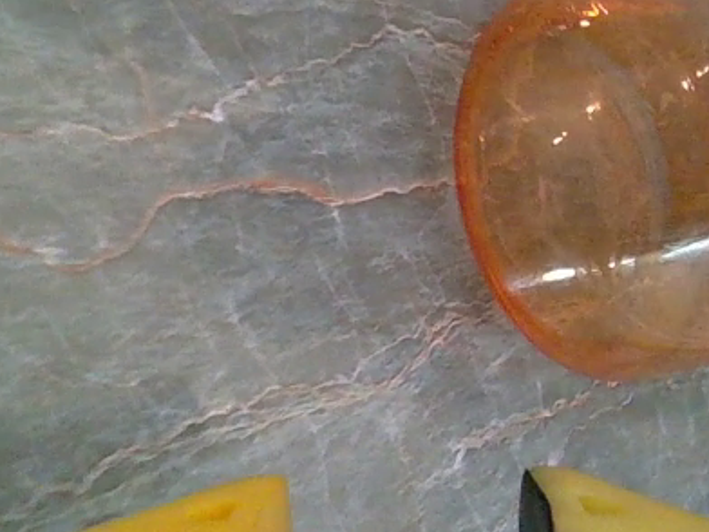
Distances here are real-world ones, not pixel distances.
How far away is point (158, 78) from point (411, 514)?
105 mm

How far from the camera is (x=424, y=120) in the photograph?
0.544 ft

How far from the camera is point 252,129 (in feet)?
0.467

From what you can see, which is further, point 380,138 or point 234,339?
point 380,138

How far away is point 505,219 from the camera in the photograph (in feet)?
0.580

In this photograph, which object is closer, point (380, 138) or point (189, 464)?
point (189, 464)

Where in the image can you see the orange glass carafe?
[623, 207]

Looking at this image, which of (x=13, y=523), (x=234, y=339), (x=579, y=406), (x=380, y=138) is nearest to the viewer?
(x=13, y=523)

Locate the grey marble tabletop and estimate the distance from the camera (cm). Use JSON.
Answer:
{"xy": [98, 80], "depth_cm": 12.7}

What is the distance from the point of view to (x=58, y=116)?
4.84 inches

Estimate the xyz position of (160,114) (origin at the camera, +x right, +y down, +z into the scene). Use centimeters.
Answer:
(-3.6, -2.8, 13.3)

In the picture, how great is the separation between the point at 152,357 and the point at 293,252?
3.4 cm

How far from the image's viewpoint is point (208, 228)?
0.136 meters

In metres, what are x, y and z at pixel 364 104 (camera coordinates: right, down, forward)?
(0.002, -0.036, 0.157)

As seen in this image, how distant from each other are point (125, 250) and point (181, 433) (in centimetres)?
3.4

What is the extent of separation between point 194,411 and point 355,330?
38 millimetres

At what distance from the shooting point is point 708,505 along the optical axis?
21.7 cm

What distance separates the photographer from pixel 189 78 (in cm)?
13.6

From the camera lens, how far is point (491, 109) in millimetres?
177
